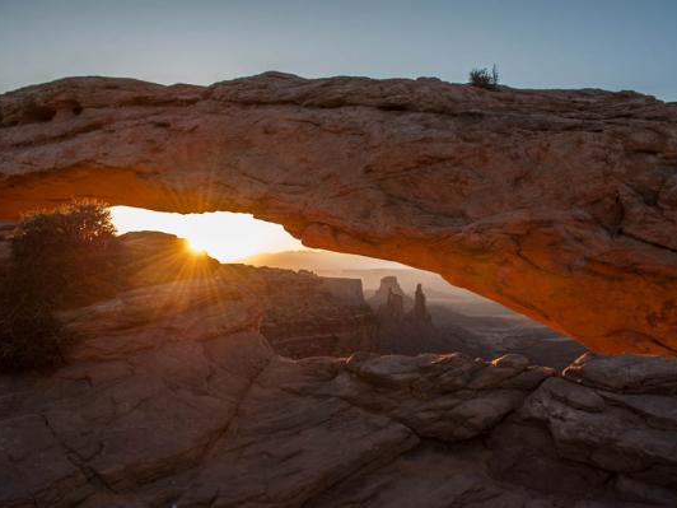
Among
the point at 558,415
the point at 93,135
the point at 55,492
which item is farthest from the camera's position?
the point at 93,135

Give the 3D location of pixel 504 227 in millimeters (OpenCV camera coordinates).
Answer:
(5501, -886, 13790)

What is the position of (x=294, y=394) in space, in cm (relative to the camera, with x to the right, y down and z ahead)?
(-114, 368, 1118)

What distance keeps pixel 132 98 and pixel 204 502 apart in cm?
1714

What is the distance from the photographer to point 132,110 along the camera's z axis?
737 inches

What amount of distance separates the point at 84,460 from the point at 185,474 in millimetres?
1936

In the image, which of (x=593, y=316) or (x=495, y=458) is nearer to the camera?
(x=495, y=458)

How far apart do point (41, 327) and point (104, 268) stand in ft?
8.86

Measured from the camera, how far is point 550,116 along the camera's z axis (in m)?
15.3

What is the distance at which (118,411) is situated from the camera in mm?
9817

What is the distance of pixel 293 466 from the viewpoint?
28.5 ft

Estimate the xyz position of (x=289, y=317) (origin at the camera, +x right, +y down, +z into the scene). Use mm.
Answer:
(-4399, 5764, 38615)

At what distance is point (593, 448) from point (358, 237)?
30.9ft

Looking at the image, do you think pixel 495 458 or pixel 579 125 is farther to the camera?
pixel 579 125

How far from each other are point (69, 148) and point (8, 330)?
10.1 meters

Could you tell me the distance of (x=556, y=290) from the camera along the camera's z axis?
14265 mm

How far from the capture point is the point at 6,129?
2035cm

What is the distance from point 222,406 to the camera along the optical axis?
10.5m

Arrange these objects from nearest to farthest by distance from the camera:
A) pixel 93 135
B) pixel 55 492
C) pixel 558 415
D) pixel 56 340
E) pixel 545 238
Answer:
pixel 55 492 < pixel 558 415 < pixel 56 340 < pixel 545 238 < pixel 93 135

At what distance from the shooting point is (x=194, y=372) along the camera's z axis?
11.5 metres

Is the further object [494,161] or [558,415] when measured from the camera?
[494,161]

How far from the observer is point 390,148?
15.3 metres

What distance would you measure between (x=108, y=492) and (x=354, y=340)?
3536cm
